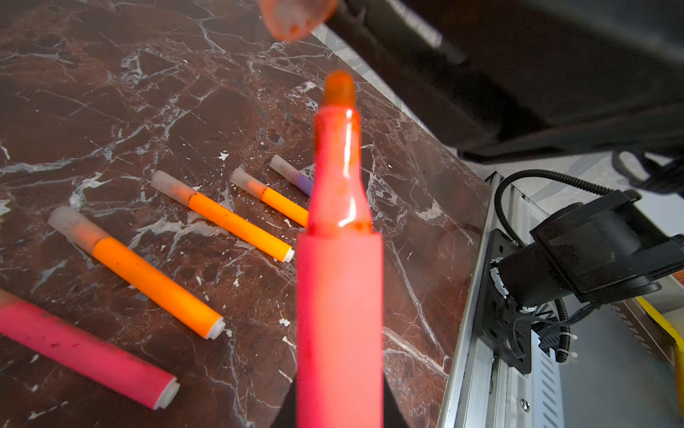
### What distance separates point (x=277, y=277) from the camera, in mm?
Approximately 212 millimetres.

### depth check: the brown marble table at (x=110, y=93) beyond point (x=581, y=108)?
Yes

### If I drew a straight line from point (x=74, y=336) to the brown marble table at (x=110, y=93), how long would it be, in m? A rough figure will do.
Roughly 0.23 metres in a straight line.

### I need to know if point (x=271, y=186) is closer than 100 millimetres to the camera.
No

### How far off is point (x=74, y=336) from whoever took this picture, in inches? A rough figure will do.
About 5 inches from the camera.

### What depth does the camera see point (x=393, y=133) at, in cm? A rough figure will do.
Roughly 46 centimetres from the viewpoint.

